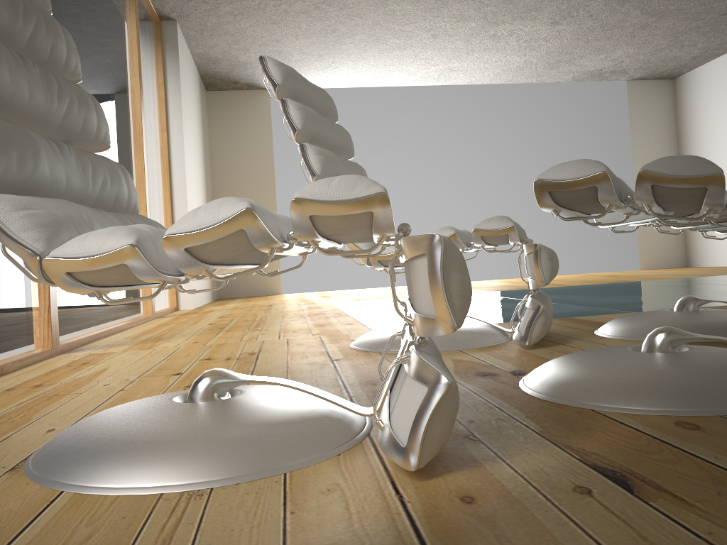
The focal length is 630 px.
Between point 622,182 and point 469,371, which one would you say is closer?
point 622,182

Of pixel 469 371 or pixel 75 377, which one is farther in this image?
pixel 75 377

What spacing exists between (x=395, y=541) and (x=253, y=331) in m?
2.38

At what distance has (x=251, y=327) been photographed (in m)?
3.12

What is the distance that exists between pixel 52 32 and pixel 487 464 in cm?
110

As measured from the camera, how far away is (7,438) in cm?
112

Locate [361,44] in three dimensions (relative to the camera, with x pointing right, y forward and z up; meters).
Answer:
(-0.02, 6.18, 2.06)

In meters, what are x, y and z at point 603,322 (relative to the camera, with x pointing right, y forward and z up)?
(0.90, 2.37, -0.26)

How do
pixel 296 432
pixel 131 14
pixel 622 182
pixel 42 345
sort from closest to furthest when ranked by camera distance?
pixel 296 432, pixel 622 182, pixel 42 345, pixel 131 14

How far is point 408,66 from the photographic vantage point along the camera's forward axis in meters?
6.96

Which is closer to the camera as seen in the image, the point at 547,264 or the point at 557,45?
the point at 547,264

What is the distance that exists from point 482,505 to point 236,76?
6809mm

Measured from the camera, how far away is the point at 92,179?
1.11m

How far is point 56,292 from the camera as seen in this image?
247 cm

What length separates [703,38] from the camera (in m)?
6.66

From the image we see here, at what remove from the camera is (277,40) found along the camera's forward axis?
5944 millimetres

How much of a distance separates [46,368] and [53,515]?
148 centimetres

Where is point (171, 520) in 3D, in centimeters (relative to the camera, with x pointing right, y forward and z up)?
(-21, 69, -29)

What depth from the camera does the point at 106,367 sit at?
6.52 ft

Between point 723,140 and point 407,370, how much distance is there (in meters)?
7.86

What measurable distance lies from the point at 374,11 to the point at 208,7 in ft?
4.56

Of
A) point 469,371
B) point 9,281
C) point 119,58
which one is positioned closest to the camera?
point 469,371

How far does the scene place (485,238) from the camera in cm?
184
